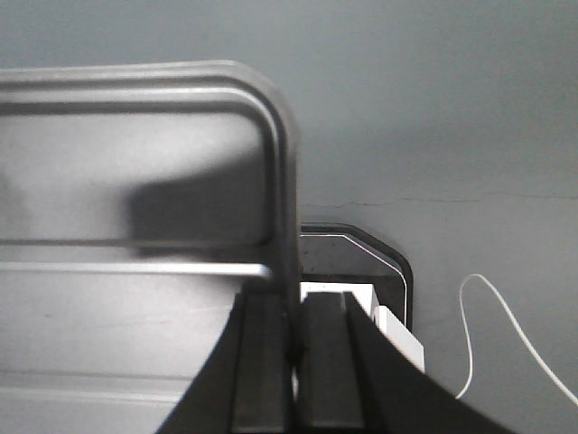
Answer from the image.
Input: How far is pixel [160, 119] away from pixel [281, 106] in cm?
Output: The distance is about 3.5 centimeters.
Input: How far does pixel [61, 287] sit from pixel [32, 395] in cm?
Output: I'd say 5.4 centimeters.
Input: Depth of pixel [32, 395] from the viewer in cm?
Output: Pixel [32, 395] sits about 16.9 centimeters away.
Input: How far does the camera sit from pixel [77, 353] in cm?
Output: Maybe 15.6 centimeters.
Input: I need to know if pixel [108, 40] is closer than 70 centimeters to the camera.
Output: No
